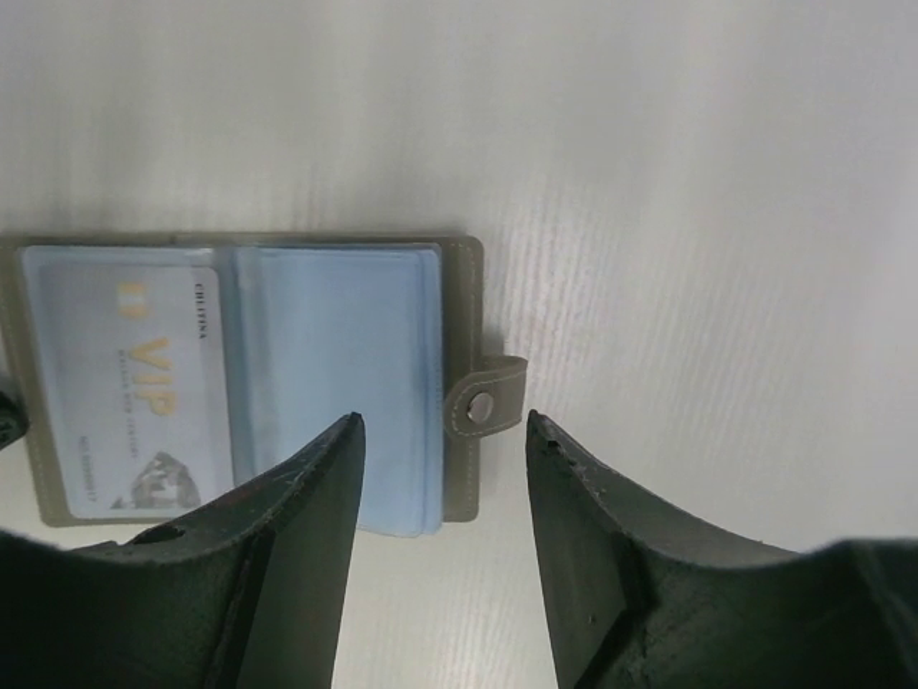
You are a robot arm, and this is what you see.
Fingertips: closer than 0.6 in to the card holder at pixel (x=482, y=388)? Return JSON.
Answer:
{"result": false}
